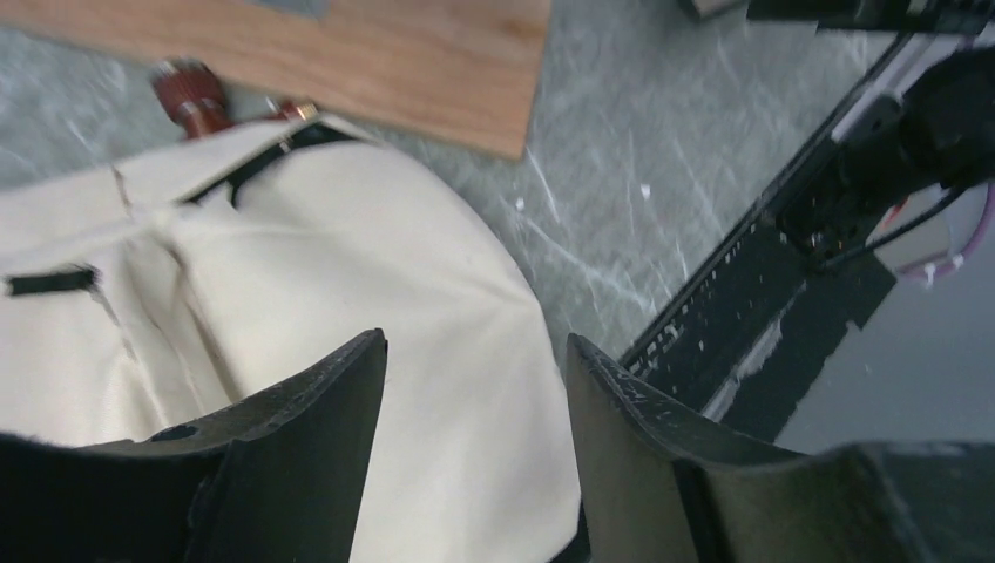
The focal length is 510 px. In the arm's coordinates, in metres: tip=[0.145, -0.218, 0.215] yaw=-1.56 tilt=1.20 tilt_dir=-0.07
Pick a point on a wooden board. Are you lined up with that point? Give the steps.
Wooden board: at (422, 65)
Where the gripper would land if lowered straight down: (433, 389)
Gap right in the picture ~ -0.017 m
Gap up in the picture ~ 0.247 m
Picture right, in the arm's axes = (cos(yaw), sin(yaw)) = (cos(-1.56), sin(-1.56)) = (0.011, -1.000)
Picture up, in the arm's axes = (-sin(yaw), cos(yaw)) = (1.000, 0.011)
Move = gap right * picture right + gap up * picture up = -0.017 * (0.011, -1.000) + 0.247 * (1.000, 0.011) = (0.247, 0.020) m
Goal = tip + move = (0.145, -0.218) + (0.247, 0.020) = (0.392, -0.198) m
Length of the move = sqrt(0.247**2 + 0.020**2) = 0.248 m
Lined up (within 0.02 m)? 0.248 >= 0.02, so no
